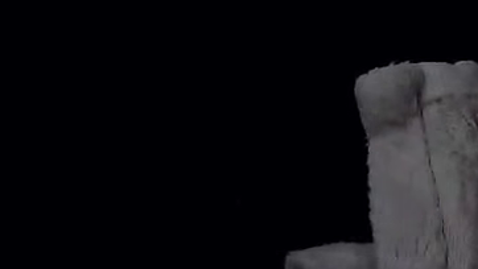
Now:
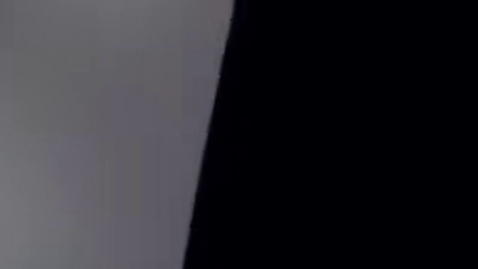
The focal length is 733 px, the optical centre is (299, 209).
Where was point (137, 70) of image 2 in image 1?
out of view
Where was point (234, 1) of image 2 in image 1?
out of view
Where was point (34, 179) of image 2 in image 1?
out of view
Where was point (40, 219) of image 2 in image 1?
out of view
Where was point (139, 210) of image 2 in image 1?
out of view
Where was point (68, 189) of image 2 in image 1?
out of view
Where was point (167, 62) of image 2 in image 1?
out of view
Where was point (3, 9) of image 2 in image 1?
out of view
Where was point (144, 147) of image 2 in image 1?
out of view
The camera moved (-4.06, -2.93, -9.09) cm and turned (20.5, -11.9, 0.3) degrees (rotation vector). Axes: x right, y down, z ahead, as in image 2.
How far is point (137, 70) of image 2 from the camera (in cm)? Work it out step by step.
Match in image 1: out of view, so can't triangulate
Depth by eye ≈ 34.9 cm
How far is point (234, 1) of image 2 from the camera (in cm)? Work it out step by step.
Match in image 1: out of view, so can't triangulate
Depth by eye ≈ 37.0 cm
